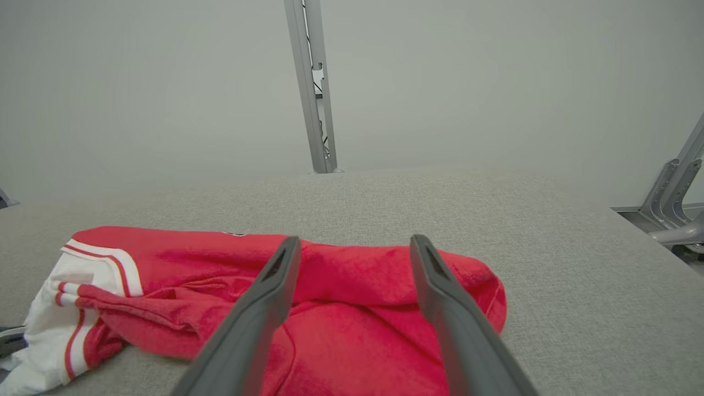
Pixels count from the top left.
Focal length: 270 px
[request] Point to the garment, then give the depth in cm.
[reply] 181,275, 21.9 centimeters
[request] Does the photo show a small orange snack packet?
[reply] no
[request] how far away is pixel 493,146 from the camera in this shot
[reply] approximately 71.2 centimeters
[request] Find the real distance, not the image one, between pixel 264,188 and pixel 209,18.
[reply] approximately 42.6 centimeters
